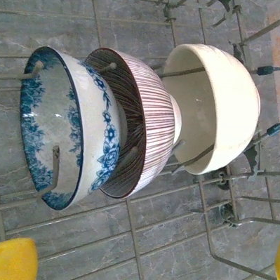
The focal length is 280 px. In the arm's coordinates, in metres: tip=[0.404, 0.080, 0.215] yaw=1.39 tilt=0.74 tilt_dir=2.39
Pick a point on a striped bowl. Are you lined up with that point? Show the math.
Striped bowl: pixel (140, 123)
Where the gripper would land if lowered straight down: (68, 211)
Gap right in the image ≈ 0.024 m
Gap up in the image ≈ 0.064 m
Image right, in the arm's axes = (cos(yaw), sin(yaw)) = (cos(1.39), sin(1.39)) = (0.180, 0.984)
Image up, in the arm's axes = (-sin(yaw), cos(yaw)) = (-0.984, 0.180)
Move = gap right × image right + gap up × image up = 0.024 × (0.180, 0.984) + 0.064 × (-0.984, 0.180) = (-0.059, 0.035) m
Target = tip + move = (0.404, 0.080) + (-0.059, 0.035) = (0.345, 0.115) m
Length of the move = √((-0.059)² + 0.035²) = 0.069 m
Lined up (within 0.02 m)? 0.069 ≥ 0.02, so no
